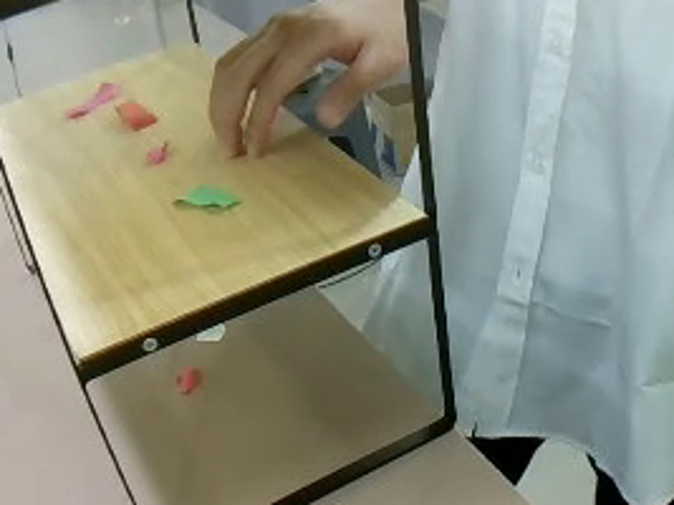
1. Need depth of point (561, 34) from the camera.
Roughly 0.538 metres.
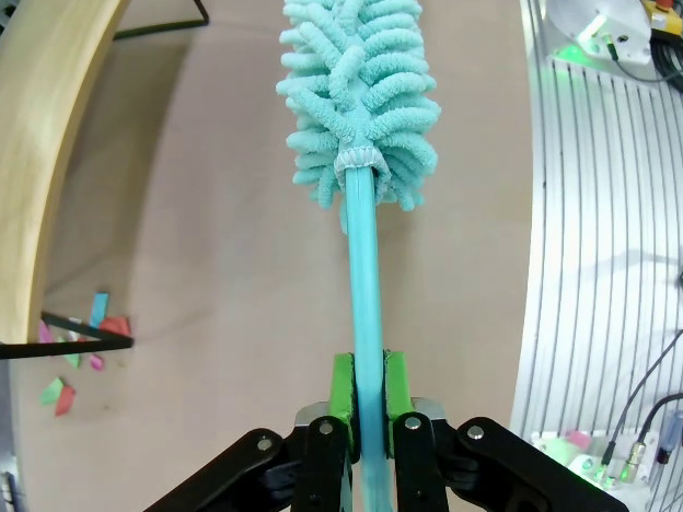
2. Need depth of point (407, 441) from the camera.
Roughly 0.097 metres.
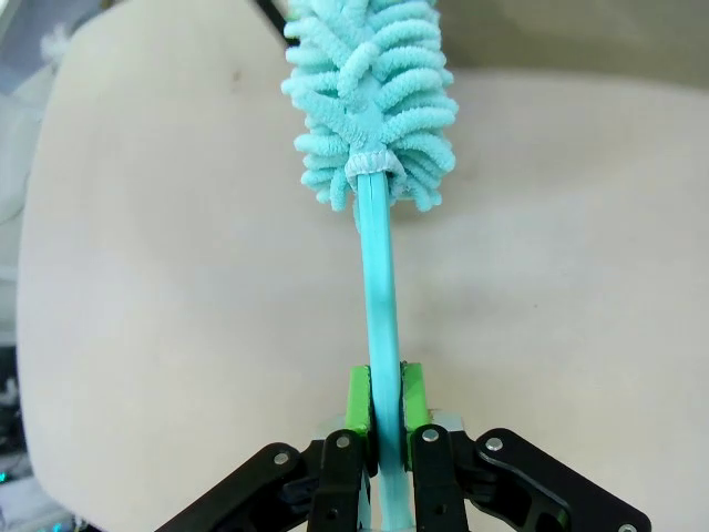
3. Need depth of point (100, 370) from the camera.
Roughly 0.303 metres.
